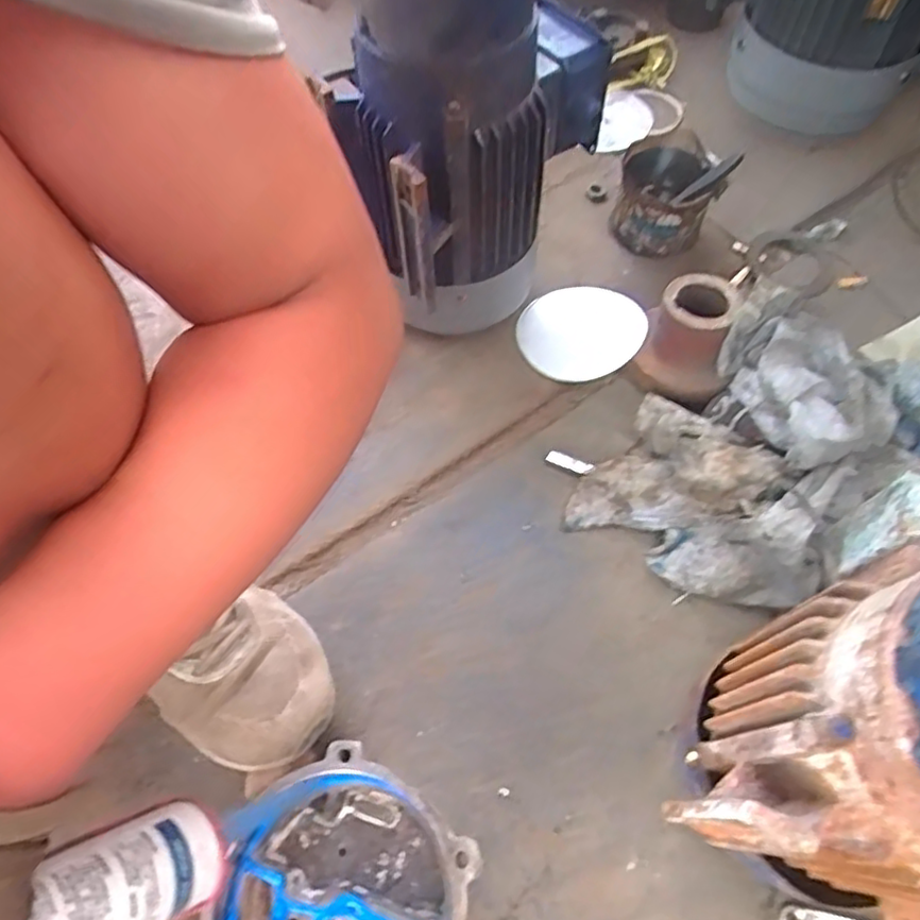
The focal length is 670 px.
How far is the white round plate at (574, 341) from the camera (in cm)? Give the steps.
Edge pixels: (515, 335), (647, 335)
Physical span ≈ 13.6 cm
Apparent span = 647 − 515 = 132 px
Distance = focal length × physical span ÷ apparent span = 670 × 13.6 ÷ 132 = 69.0 cm
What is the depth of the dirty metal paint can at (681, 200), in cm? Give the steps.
Edge pixels: (695, 133), (627, 250)
Physical span ≈ 14.7 cm
Apparent span = √((695 − 627)² + (250 − 133)²) = 135 px
Distance = focal length × physical span ÷ apparent span = 670 × 14.7 ÷ 135 = 73.0 cm
